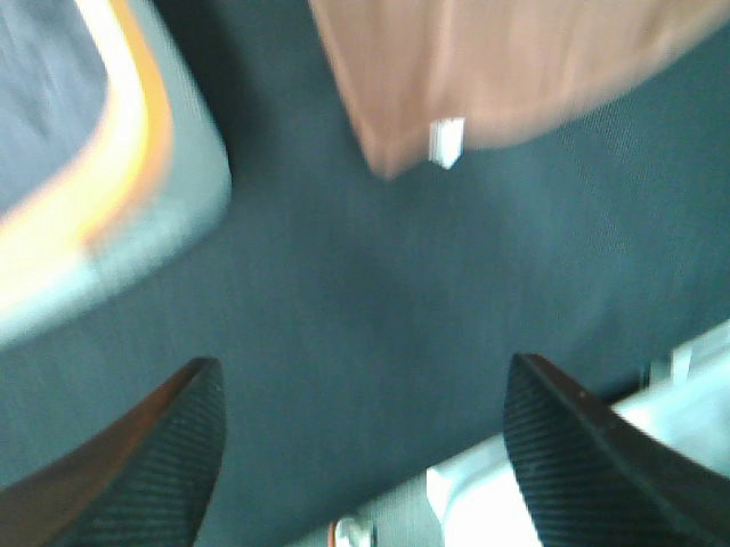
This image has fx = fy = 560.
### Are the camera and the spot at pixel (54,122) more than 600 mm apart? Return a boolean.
False

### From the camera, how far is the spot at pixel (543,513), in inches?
4.0 in.

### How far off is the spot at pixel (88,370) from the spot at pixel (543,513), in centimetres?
35.8 cm.

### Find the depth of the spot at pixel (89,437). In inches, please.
15.1 in.

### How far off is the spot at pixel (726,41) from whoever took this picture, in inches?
15.4 in.

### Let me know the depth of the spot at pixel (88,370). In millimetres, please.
384 mm.

